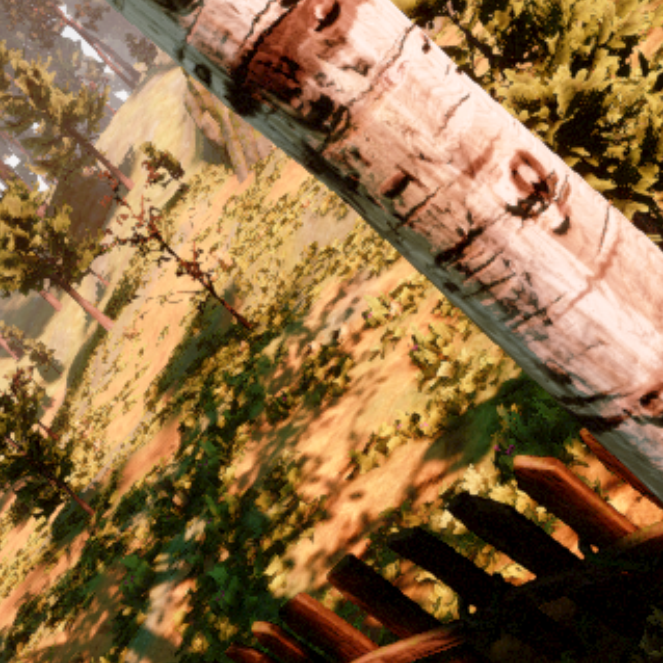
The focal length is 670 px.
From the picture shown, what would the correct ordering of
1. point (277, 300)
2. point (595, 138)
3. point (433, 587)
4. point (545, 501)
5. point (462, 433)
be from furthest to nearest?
point (277, 300) > point (462, 433) > point (433, 587) > point (595, 138) > point (545, 501)

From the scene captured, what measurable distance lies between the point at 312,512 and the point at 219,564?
190cm

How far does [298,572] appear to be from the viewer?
29.1ft

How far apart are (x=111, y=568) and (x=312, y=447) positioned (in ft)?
19.1

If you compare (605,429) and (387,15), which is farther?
(605,429)

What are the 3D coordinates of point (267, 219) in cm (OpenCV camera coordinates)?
(-228, -390, 2260)

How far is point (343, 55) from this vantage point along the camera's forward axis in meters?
1.65

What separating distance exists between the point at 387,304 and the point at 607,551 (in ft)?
29.3

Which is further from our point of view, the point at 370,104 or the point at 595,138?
the point at 595,138

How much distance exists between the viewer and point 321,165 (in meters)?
1.87

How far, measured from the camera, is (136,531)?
14.4 meters

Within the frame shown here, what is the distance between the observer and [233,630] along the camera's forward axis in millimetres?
8938

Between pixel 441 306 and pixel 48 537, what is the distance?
14753mm

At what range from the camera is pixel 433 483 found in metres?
8.09

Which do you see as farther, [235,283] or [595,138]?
[235,283]

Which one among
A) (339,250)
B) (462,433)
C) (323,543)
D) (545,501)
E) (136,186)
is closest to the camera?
(545,501)

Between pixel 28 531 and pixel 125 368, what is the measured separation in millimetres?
8144

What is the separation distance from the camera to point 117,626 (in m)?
11.5

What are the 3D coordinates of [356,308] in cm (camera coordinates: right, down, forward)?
(41, -53, 1387)

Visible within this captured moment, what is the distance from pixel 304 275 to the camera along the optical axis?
1773 cm

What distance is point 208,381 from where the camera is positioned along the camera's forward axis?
17116 millimetres

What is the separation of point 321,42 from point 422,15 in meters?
2.88

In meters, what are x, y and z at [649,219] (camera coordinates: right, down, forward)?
(2.06, -0.79, 4.84)
